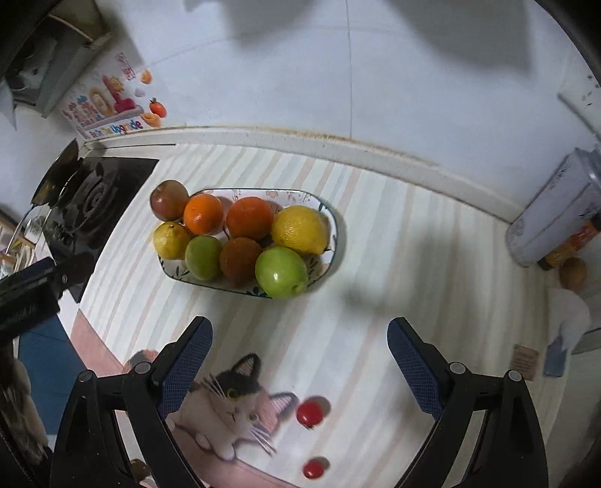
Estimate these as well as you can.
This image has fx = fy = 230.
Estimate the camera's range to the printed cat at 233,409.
Roughly 240 mm.
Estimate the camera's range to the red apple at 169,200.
Roughly 298 mm.
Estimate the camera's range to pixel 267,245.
Roughly 307 mm.
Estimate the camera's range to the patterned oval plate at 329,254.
Roughly 280 mm.
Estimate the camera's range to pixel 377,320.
Roughly 265 mm.
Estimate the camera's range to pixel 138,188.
Roughly 440 mm.
